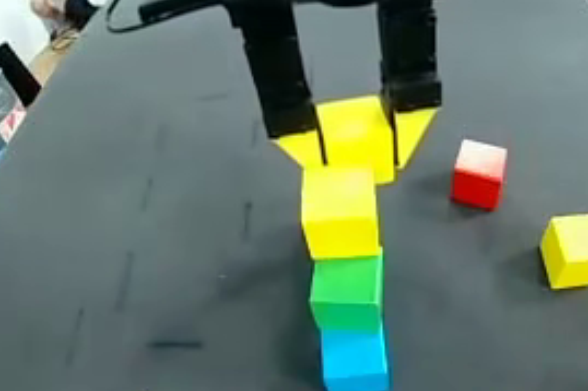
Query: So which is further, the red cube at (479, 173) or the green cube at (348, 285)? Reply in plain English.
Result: Between the red cube at (479, 173) and the green cube at (348, 285), the more distant from the lens is the red cube.
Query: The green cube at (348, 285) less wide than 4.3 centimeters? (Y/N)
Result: Y
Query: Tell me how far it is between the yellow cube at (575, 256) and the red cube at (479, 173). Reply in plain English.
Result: The estimated distance from the red cube at (479, 173) to the yellow cube at (575, 256) is 7.6 centimeters.
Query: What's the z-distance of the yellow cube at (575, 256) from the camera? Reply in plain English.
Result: The estimated depth of the yellow cube at (575, 256) from the camera is 21.8 centimeters.
